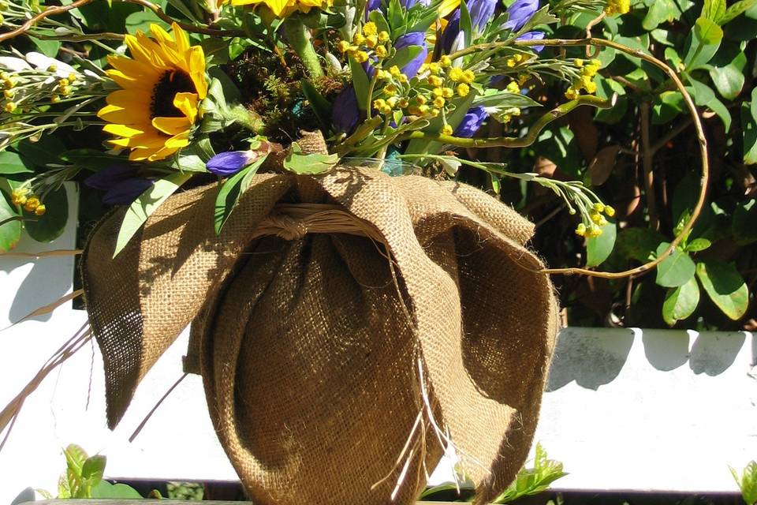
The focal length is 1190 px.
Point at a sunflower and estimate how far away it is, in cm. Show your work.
Pixel: (155, 94)
Edges: (138, 160), (174, 23)
Size in pixels = sqrt((174 - 138)**2 + (160 - 23)**2) = 142 px
Physical size ~ 11.2 cm
Depth = focal length * physical size / size in pixels = 1190 * 11.2 / 142 = 93.9 cm
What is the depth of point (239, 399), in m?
1.022
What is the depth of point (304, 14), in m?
0.963
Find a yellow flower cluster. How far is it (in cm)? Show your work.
Pixel: (423, 91)
Edges: (374, 100), (475, 79)
Size in pixels = sqrt((475 - 374)**2 + (100 - 79)**2) = 103 px
Physical size ~ 8.0 cm
Depth = focal length * physical size / size in pixels = 1190 * 8.0 / 103 = 92.4 cm
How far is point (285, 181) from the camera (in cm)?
96.2
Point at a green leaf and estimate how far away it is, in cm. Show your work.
Pixel: (147, 207)
Edges: (113, 256), (178, 173)
Size in pixels = sqrt((178 - 113)**2 + (256 - 173)**2) = 105 px
Physical size ~ 8.6 cm
Depth = focal length * physical size / size in pixels = 1190 * 8.6 / 105 = 97.5 cm
